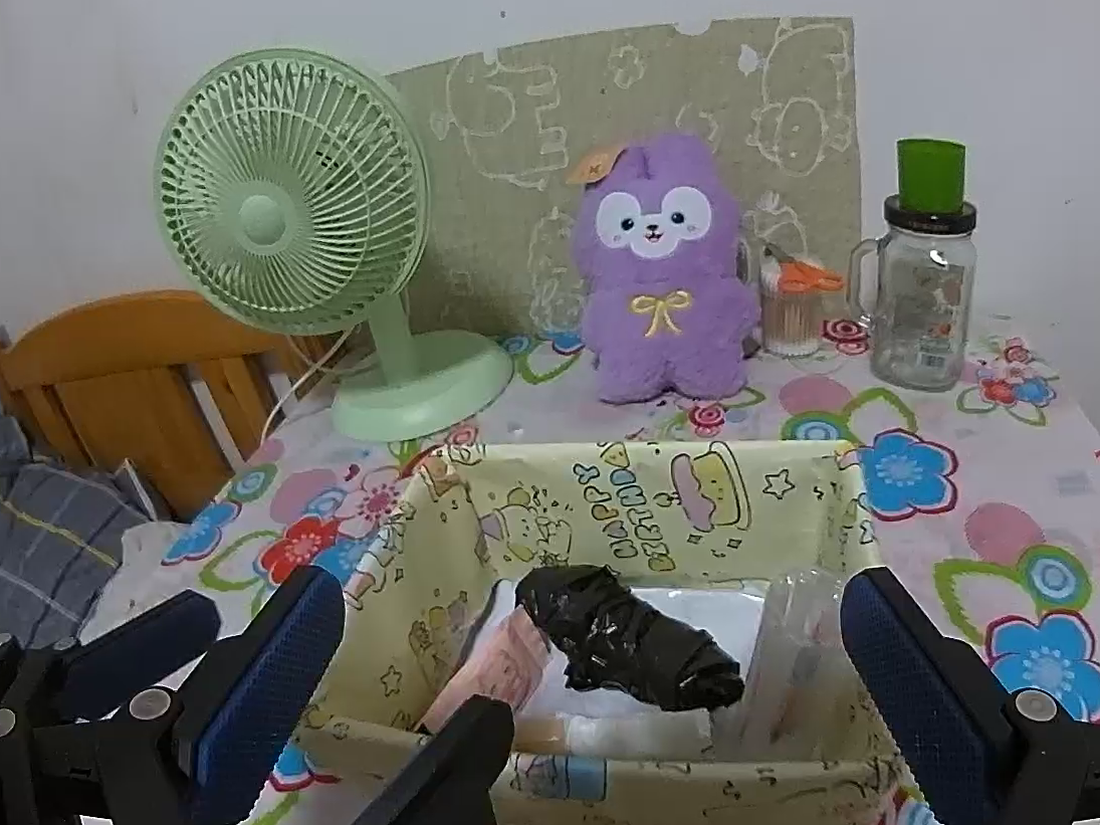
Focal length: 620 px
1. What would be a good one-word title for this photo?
Tabletop
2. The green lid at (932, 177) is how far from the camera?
36.1 cm
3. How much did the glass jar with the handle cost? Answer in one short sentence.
I can't tell its price from the photo.
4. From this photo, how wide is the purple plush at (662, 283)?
12.2 cm
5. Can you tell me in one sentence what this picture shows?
A table with a floral cloth holds a green fan, a purple plush toy, a glass jar mug and a yellow patterned box with wrapped items inside, with dark gripper fingers in the foreground.
